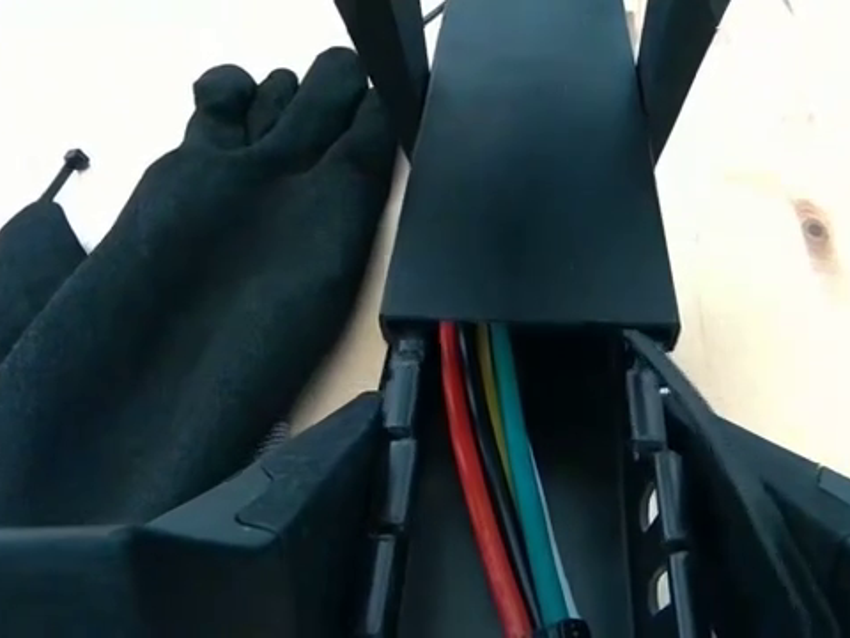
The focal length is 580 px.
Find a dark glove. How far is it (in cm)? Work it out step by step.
Pixel: (160, 364)
Endpoints: (101, 244), (303, 385)
Apparent span = √((303 − 101)² + (385 − 244)²) = 246 px
Real span ≈ 6.5 cm
Depth = focal length × real span ÷ apparent span = 580 × 6.5 ÷ 246 = 15.3 cm
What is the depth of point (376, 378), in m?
0.150
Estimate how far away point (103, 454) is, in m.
0.127
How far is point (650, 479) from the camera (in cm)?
9.2
